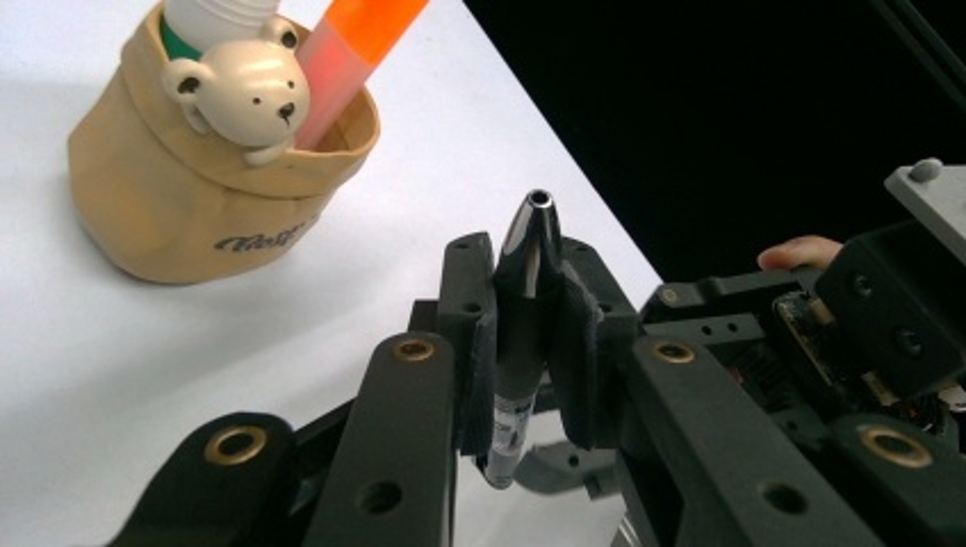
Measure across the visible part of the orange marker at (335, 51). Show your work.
Actual span ≈ 2.3 cm
Edges: (313, 34), (367, 76)
Span in pixels = sqrt((367 - 313)^2 + (76 - 34)^2) = 68 px
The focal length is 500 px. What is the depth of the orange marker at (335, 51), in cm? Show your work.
Depth = focal length * actual span / span in pixels = 500 * 2.3 / 68 = 16.9 cm
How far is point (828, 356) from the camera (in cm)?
15.5
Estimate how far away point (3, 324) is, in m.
0.144
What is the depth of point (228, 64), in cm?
11.8
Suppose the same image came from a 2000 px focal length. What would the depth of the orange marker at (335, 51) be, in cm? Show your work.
Depth = focal length * actual span / span in pixels = 2000 * 2.3 / 68 = 67.6 cm
